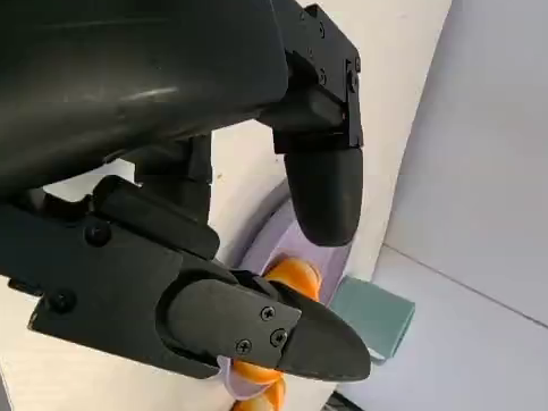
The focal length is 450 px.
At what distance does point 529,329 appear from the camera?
575 mm

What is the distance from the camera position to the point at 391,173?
58.1 centimetres

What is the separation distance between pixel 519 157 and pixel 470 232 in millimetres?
118

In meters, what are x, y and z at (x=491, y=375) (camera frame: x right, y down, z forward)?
(0.320, 0.250, 0.634)

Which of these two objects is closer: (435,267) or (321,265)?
(321,265)

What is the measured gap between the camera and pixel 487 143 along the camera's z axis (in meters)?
0.523

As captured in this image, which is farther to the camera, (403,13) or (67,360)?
(403,13)

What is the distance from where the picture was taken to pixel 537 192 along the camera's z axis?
1.670 feet

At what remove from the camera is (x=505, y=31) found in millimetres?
470

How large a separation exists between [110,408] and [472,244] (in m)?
0.486

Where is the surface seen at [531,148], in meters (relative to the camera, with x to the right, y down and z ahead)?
(0.294, -0.066, 0.495)

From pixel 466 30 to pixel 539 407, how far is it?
52.4 cm

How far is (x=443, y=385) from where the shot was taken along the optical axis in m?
0.693

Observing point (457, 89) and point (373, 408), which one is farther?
point (373, 408)

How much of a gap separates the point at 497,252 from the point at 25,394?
541 mm

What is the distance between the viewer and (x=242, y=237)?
0.315 meters

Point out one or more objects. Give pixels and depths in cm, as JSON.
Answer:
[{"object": "mug", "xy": [373, 315], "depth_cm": 51.6}]

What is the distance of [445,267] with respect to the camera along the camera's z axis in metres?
0.616
